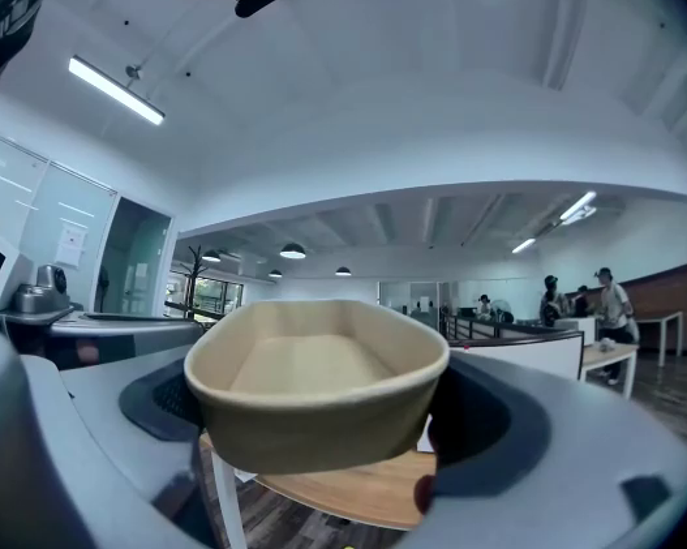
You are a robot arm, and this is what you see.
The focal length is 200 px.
Which sits in front relative to the camera, point (330, 175) or point (158, 188)?
point (330, 175)

Quick one: depth of point (486, 330)?
2.83 m

Can you measure point (471, 183) to point (158, 188)?
3.95 m

What's the 3D distance point (330, 175) to point (486, 330)?
3.24 m

